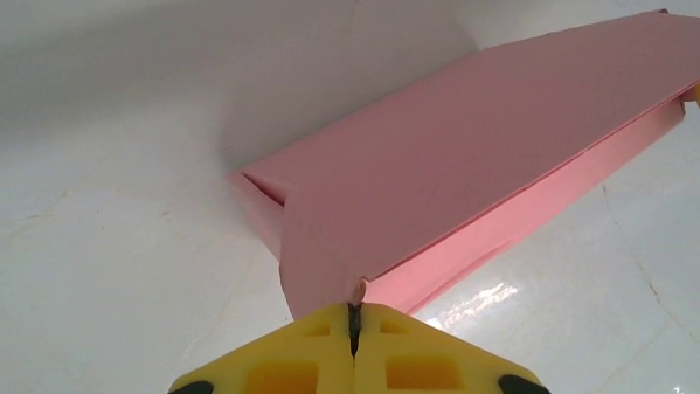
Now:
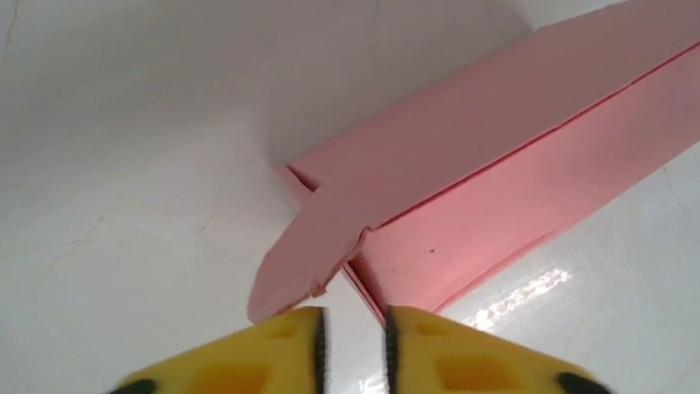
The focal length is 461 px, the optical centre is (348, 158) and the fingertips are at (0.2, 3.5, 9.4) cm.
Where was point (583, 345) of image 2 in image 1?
[521, 347]
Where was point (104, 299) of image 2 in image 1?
[61, 277]
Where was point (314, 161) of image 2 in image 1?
[275, 171]
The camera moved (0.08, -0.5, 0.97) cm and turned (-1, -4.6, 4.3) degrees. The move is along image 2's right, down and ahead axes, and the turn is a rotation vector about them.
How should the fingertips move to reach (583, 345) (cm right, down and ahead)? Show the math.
Match in image 1: (521, 347)
Lens distortion: small
Corrected for the turn = (521, 347) rotated by (1, 4.6, -4.3) degrees = (577, 329)
Parallax in y = 329 - 345 = -16 px
Pixels from centre = 329 - 158 = 171 px
Depth = (focal length × move down - pixels from centre × move ahead) / parallax = (461 × (-0.5) - 171 × 0.97) / (-16) = (-230.5 - 165.87) / (-16) = -396.37 / (-16) = 24.8 cm
Right of the camera ≈ 12.8 cm
Down from the camera ≈ 10.2 cm
Offset = (right, down, depth) - fingertips = (12.8, 10.2, 24.8) - (0.2, 3.5, 9.4) = (12.6, 6.7, 15.4) cm
Between the fingers? no
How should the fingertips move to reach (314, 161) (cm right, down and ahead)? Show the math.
Match in image 1: (275, 171)
Lens distortion: too large to triangulate
Depth ≈ 20.5 cm
Right of the camera = (x - centre x) × depth / focal length = (314 - 348) × 20.5 / 461 = -1.5 cm
Down from the camera = (y - centre y) × depth / focal length = (161 - 158) × 20.5 / 461 = 0.1 cm
Offset = (right, down, depth) - fingertips = (-1.5, 0.1, 20.5) - (0.2, 3.5, 9.4) = (-1.7, -3.4, 11.1) cm
Between the fingers? no
